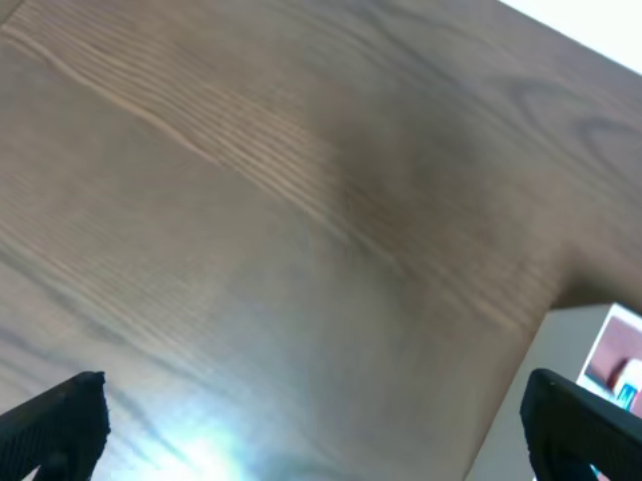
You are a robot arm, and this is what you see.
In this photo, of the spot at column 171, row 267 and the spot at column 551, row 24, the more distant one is the spot at column 551, row 24.
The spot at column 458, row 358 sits 41.8 centimetres from the camera.
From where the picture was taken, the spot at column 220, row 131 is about 45.0 centimetres away.
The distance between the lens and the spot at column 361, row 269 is 43.0 centimetres.
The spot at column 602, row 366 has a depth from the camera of 41.8 centimetres.
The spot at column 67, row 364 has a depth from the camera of 38.7 centimetres.
